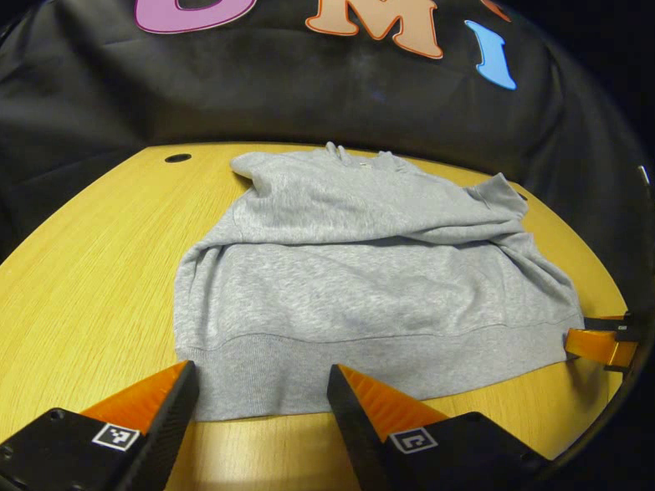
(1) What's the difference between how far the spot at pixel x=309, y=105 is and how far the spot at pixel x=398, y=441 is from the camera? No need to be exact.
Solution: It's 44 cm farther away.
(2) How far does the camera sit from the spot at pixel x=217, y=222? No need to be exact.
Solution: The depth is 26 cm.
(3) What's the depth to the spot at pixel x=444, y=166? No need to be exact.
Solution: That's 61 cm.
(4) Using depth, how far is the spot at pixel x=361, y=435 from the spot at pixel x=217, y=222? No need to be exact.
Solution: Somewhere around 25 cm.
